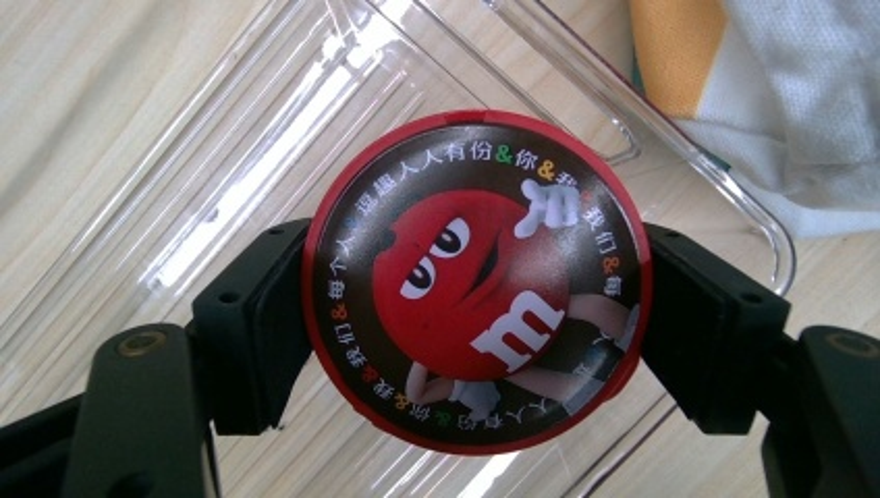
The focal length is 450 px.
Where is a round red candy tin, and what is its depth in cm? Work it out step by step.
Location: (478, 264)
Edge pixels: (304, 282), (650, 282)
Apparent span = 650 - 304 = 346 px
Physical span ≈ 6.4 cm
Distance from the camera = focal length × physical span / apparent span = 450 × 6.4 / 346 = 8.3 cm
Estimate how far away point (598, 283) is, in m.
0.080
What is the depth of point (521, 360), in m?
0.082
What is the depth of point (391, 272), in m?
0.082
